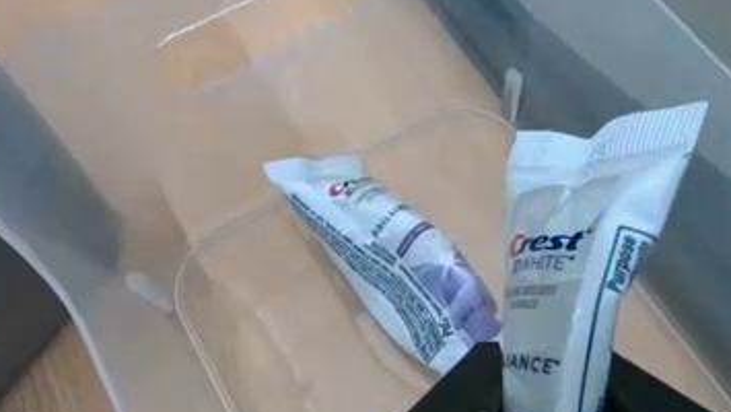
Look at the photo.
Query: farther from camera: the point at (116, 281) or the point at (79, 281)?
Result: point at (116, 281)
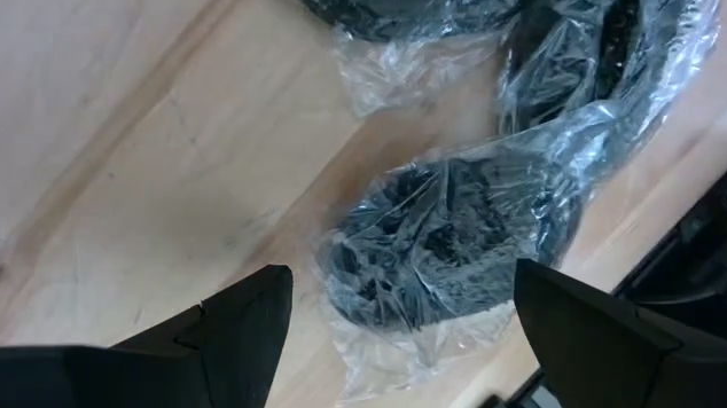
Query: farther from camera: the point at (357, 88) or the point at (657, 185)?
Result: point at (657, 185)
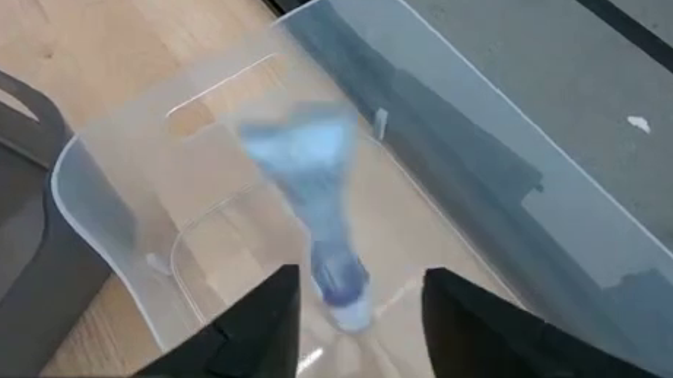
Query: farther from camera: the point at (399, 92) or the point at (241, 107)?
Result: point at (241, 107)
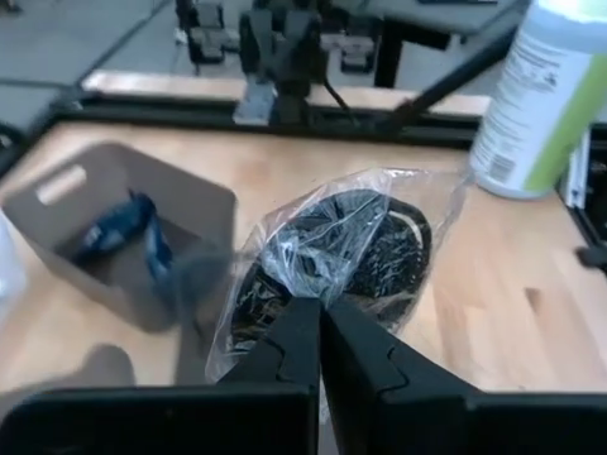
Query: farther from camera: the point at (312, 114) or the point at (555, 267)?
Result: point at (312, 114)
